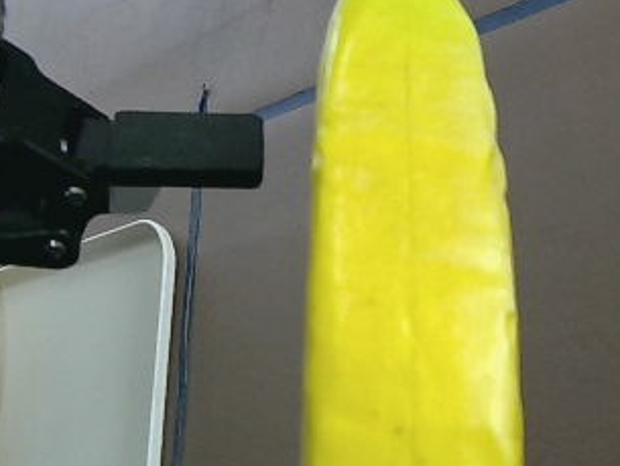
So how far is point (395, 180) from point (344, 261)? Measure in millimetres. Just the number. 13
Is it point (273, 230) or point (395, 180) that's farther from the camera? point (273, 230)
Given point (273, 336) and point (149, 322), return the one farther from the camera. point (149, 322)
Determine the distance from point (356, 346) to point (273, 336). Measure in millimetres. Just the number. 416
Give me the depth of point (356, 346). Measure in millimetres. Just the number. 118
depth of point (291, 249)
Measure in millimetres. Just the number. 535
Depth of point (344, 261) from the viewer? Measure in millimetres. Just the number. 121
